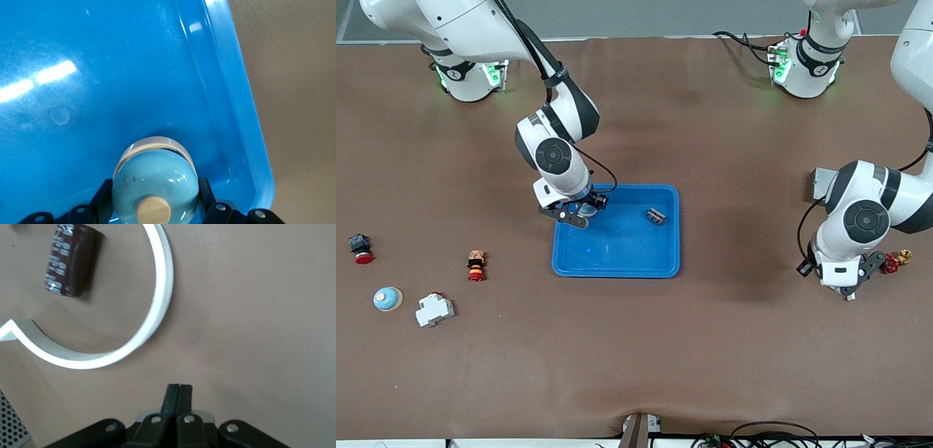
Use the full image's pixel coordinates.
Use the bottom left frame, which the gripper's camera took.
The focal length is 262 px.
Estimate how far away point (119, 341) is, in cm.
24.0
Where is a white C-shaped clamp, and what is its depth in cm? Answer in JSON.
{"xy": [160, 280], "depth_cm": 20.4}
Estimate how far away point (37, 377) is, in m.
0.259
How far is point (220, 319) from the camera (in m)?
0.223
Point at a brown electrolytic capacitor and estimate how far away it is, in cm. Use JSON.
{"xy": [72, 257], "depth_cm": 21.1}
